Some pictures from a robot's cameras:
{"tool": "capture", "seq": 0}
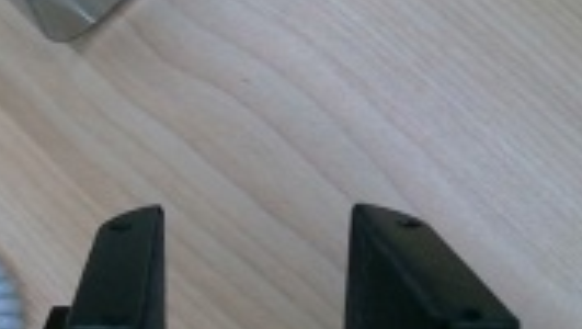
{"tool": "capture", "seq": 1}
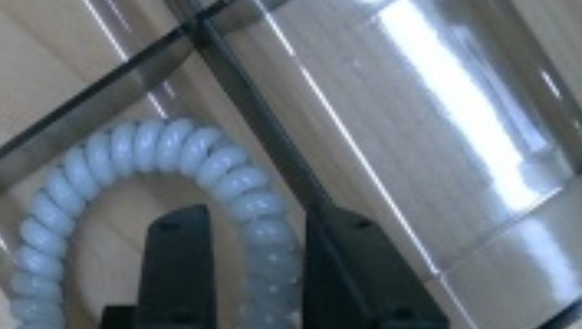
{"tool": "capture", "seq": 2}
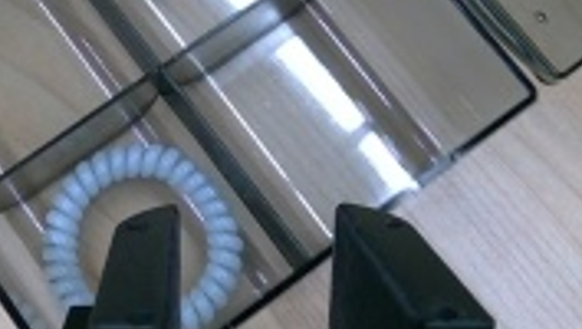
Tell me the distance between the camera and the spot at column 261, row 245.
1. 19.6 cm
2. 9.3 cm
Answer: 1
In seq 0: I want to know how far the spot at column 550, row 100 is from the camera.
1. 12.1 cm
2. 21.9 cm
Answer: 2
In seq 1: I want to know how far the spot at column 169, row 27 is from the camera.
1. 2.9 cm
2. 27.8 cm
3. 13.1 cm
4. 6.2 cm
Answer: 3
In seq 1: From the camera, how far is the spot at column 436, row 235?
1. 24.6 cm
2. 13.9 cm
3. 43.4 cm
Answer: 2
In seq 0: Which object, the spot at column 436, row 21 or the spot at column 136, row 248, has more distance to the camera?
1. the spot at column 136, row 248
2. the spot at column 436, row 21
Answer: 2
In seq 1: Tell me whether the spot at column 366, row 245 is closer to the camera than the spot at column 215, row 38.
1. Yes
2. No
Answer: 1
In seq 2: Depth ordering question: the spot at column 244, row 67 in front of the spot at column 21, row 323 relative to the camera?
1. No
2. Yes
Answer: 1
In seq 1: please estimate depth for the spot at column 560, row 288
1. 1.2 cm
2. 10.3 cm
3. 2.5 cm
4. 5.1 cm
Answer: 2
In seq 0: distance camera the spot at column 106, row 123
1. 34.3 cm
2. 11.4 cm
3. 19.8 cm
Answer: 3
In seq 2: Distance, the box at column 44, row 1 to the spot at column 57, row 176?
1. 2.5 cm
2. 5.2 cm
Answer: 2
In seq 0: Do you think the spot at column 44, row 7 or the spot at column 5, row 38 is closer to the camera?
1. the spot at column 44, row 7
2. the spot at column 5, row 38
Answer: 1
